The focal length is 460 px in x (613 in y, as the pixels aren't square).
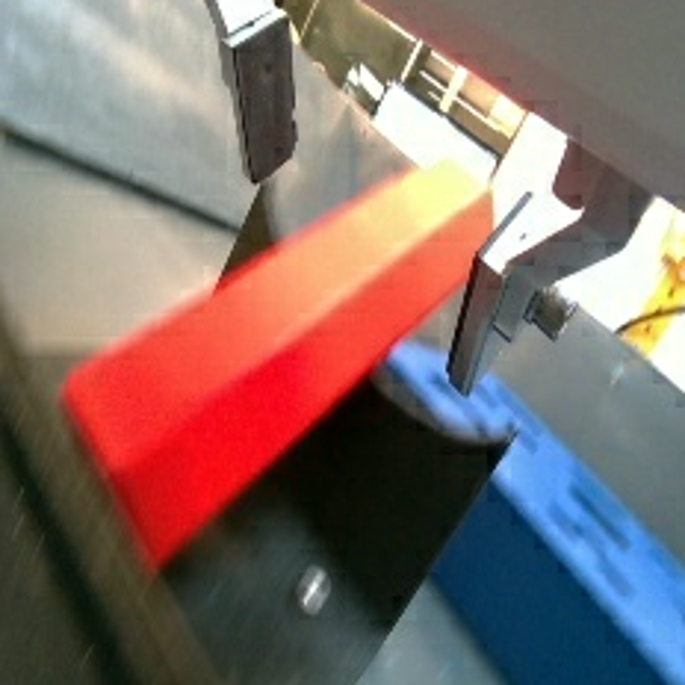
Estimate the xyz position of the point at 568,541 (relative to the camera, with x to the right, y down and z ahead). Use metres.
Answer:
(0.097, 0.064, 0.198)

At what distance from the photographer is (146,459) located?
91 millimetres

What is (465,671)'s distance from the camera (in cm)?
18.4

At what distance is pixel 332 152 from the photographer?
597 millimetres

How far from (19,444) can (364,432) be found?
104mm

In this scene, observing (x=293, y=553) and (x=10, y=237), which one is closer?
(x=293, y=553)

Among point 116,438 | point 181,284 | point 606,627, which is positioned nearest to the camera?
point 116,438

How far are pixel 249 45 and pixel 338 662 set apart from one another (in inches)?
5.68

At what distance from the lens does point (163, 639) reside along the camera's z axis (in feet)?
0.237

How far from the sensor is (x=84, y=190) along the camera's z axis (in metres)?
0.267

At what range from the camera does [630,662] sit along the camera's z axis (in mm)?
172

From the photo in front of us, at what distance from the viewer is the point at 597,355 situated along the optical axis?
51.9cm

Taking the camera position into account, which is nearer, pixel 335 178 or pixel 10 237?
pixel 10 237

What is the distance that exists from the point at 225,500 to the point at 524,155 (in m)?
0.632

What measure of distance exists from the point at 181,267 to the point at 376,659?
0.665ft

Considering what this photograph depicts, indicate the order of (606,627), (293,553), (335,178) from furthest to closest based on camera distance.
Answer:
(335,178), (606,627), (293,553)

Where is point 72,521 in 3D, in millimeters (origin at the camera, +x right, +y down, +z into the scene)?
(-71, 35, 120)

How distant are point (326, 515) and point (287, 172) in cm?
37.8

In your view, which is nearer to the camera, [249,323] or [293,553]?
[249,323]

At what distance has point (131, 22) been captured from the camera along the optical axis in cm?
32.5

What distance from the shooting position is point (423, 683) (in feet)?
0.535

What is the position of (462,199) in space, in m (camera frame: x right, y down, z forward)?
(0.043, -0.038, 0.164)

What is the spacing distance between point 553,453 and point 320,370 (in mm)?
272
